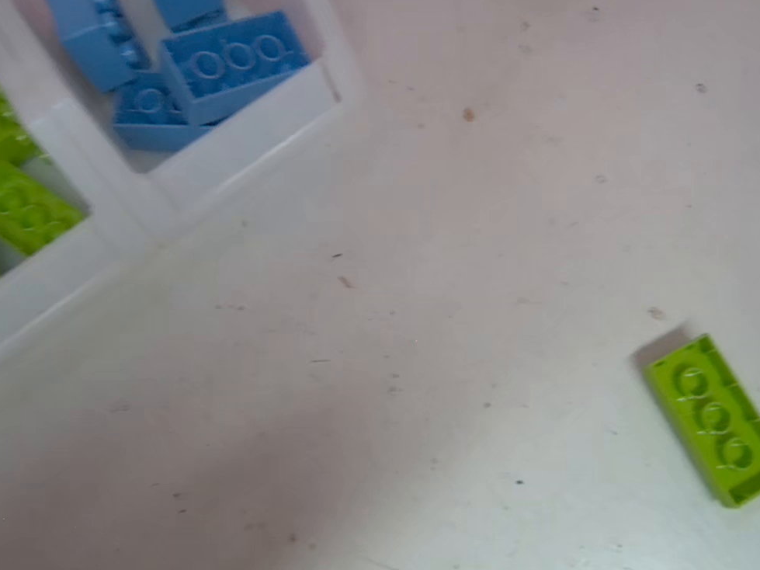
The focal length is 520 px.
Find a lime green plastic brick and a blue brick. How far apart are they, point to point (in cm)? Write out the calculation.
Lime green plastic brick: at (727, 436), depth ≈ 22.9 cm
Blue brick: at (95, 31), depth ≈ 23.3 cm
Offset in the image plane ≈ 32.5 cm
Depth offset = 23.3 - 22.9 = 0.4 cm
Straight-line distance = √(offset in the image plane² + depth offset²) = √(32.5² + 0.4²) = 32.5 cm
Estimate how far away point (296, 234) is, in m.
0.269
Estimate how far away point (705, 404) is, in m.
0.231
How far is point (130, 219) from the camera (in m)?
0.226
